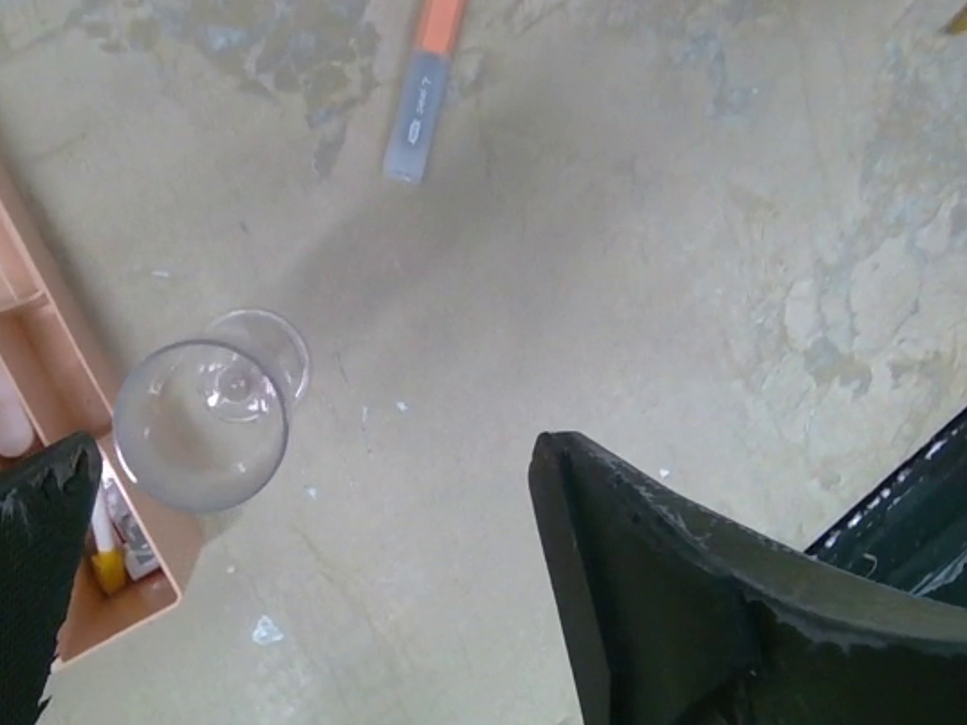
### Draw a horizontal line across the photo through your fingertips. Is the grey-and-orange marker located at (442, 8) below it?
No.

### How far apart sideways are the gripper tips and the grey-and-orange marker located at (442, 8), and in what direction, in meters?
The left-right offset of the grey-and-orange marker located at (442, 8) with respect to the end effector is 0.048 meters to the right.

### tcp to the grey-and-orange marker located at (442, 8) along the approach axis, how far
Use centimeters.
Looking down the gripper's axis, the fingertips are behind the grey-and-orange marker located at (442, 8) by 34.2 centimeters.

